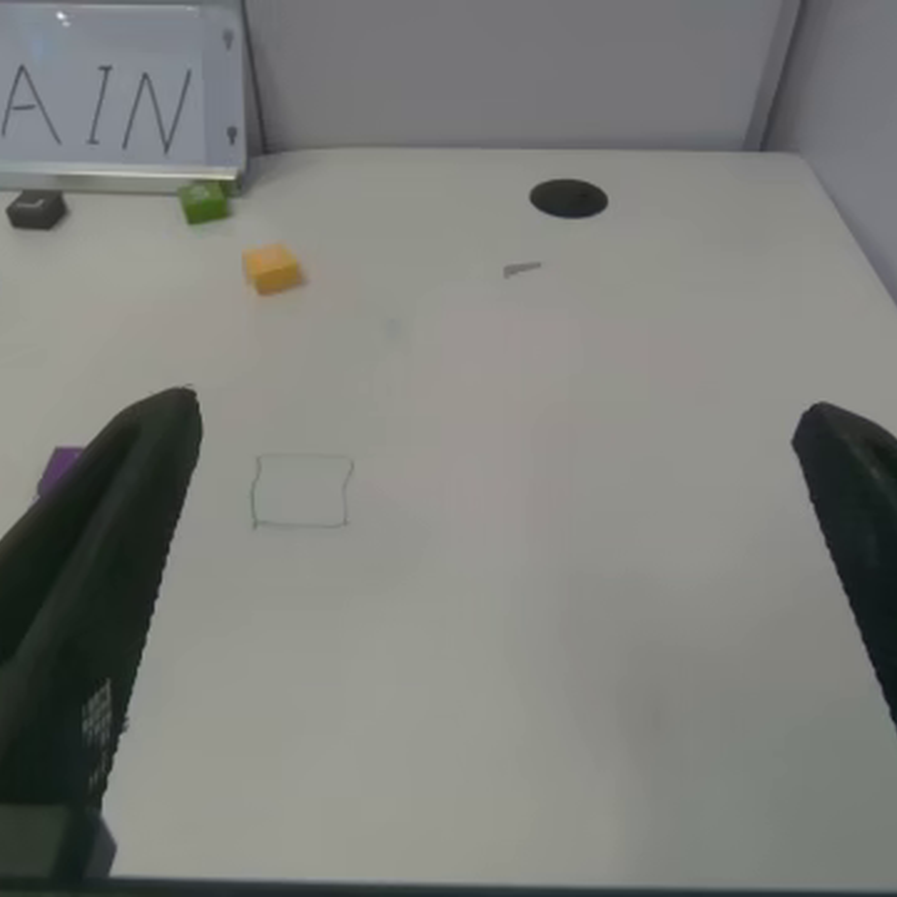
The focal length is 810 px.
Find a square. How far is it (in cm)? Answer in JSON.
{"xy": [300, 482], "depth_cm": 41.5}
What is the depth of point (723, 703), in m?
0.328
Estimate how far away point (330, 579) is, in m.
0.374
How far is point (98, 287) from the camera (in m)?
0.534
